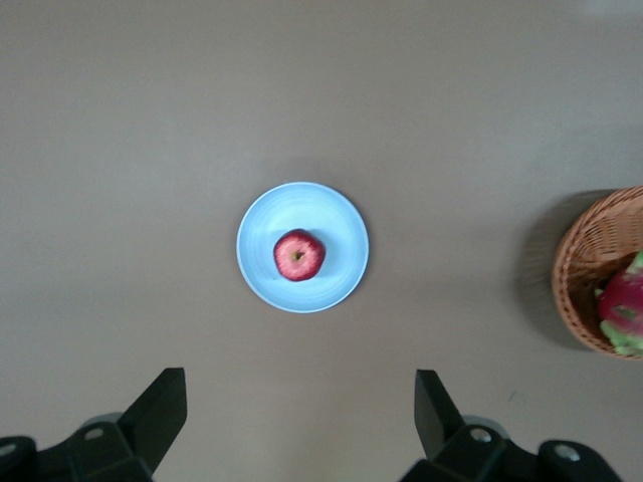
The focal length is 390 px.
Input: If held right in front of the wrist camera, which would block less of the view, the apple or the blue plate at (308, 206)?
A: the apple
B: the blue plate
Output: A
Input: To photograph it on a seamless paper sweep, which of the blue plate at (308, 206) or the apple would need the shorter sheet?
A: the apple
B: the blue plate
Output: A
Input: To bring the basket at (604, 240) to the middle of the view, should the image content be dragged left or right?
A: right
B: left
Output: B
